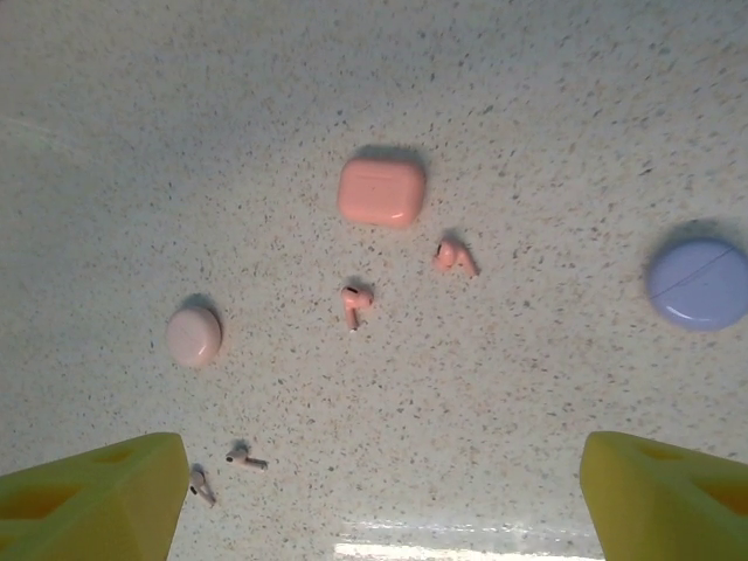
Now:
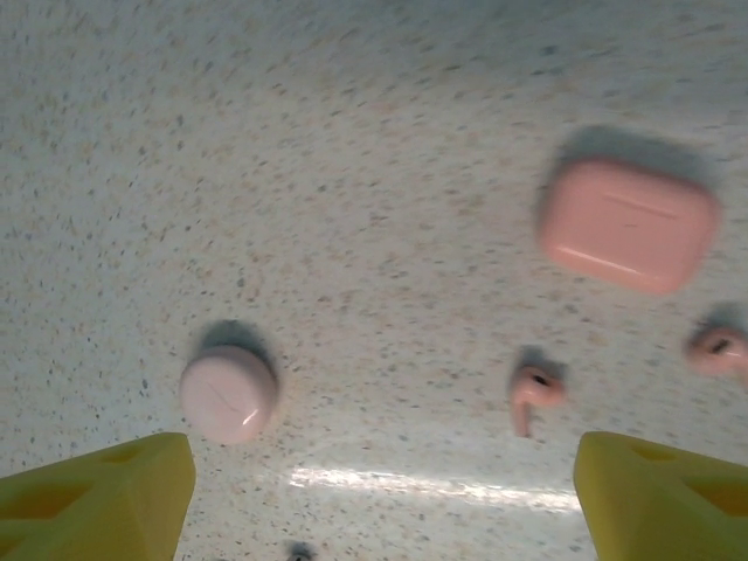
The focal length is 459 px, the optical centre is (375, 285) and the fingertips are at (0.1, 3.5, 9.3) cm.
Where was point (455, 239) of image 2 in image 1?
[307, 220]
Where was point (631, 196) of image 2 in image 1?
[371, 173]
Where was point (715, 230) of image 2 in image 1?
[435, 188]
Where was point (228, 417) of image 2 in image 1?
[190, 347]
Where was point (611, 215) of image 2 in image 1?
[364, 185]
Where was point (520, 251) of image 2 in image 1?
[340, 220]
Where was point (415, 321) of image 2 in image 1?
[292, 273]
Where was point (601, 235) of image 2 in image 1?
[361, 197]
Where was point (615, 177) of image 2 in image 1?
[362, 165]
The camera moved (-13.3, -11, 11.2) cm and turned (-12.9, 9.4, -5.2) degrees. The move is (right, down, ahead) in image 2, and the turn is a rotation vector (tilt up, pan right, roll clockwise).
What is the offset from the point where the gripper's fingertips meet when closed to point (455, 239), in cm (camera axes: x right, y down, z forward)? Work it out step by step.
Match in image 1: (307, 220)
Lens distortion: small
Without the rotation = (307, 220) rotated by (12.9, -9.4, 5.2) degrees = (232, 94)
Disparity in x = 232 - 455 = -223 px
Pixels from centre = 232 - 375 = -143 px
Depth = (focal length · move right - pixels from centre · move ahead) / disparity = (459 · (-13.3) - (-143) · 11.2) / (-223) = (-6104.7 - (-1601.6)) / (-223) = -4503.1 / (-223) = 20.2 cm
Right of the camera = (x - centre x) · depth / focal length = (455 - 375) · 20.2 / 459 = 3.5 cm
Down from the camera = (y - centre y) · depth / focal length = (239 - 285) · 20.2 / 459 = -2.0 cm
Offset = (right, down, depth) - fingertips = (3.5, -2.0, 20.2) - (0.1, 3.5, 9.3) = (3.4, -5.5, 10.9) cm
Between the fingers? no
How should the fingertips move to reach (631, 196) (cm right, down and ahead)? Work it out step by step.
Match in image 1: (371, 173)
Lens distortion: small
Without the rotation = (371, 173) rotated by (12.9, -9.4, 5.2) degrees = (307, 49)
Disparity in x = 307 - 631 = -324 px
Pixels from centre = 307 - 375 = -68 px
Depth = (focal length · move right - pixels from centre · move ahead) / disparity = (459 · (-13.3) - (-68) · 11.2) / (-324) = (-6104.7 - (-761.6)) / (-324) = -5343.1 / (-324) = 16.5 cm
Right of the camera = (x - centre x) · depth / focal length = (631 - 375) · 16.5 / 459 = 9.2 cm
Down from the camera = (y - centre y) · depth / focal length = (196 - 285) · 16.5 / 459 = -3.2 cm
Offset = (right, down, depth) - fingertips = (9.2, -3.2, 16.5) - (0.1, 3.5, 9.3) = (9.1, -6.7, 7.2) cm
Between the fingers? no
